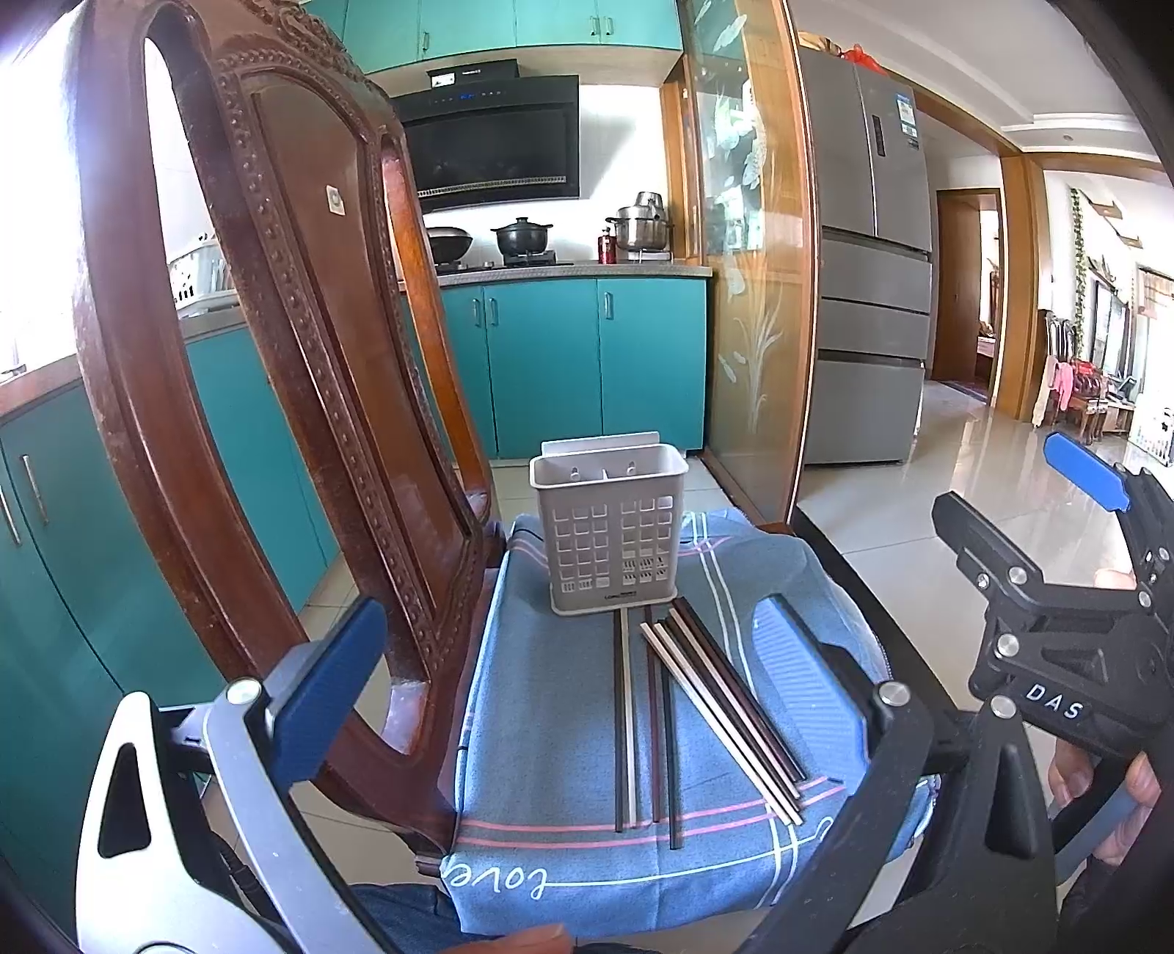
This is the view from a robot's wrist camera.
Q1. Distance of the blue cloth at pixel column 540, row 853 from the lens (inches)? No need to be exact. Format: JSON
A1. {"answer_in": 9}

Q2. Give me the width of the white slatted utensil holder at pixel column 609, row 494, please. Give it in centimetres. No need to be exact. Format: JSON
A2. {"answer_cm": 13}

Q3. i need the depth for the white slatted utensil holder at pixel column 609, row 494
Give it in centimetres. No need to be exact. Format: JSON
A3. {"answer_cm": 41}

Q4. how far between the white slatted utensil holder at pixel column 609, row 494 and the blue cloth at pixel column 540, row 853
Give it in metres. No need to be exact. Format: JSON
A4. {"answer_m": 0.31}

